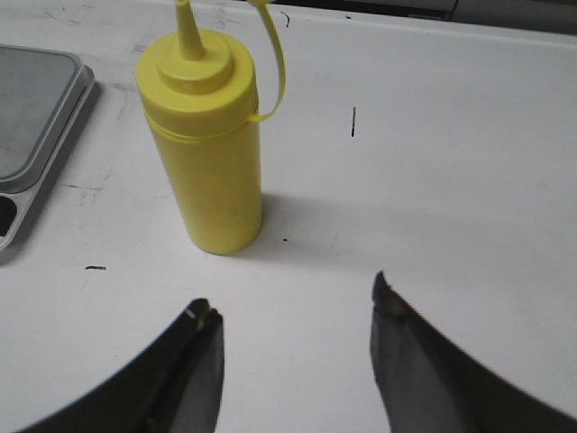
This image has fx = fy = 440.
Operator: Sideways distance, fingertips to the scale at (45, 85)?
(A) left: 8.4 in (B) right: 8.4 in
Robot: A
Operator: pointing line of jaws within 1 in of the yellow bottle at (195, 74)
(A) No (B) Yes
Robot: A
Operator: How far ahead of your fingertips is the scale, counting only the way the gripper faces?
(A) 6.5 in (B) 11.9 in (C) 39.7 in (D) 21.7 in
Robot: B
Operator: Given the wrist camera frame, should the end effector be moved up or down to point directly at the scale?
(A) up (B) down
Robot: A
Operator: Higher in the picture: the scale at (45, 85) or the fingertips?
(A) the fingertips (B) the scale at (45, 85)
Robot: B
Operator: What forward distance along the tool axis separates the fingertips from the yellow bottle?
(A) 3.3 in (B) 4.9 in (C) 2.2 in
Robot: B
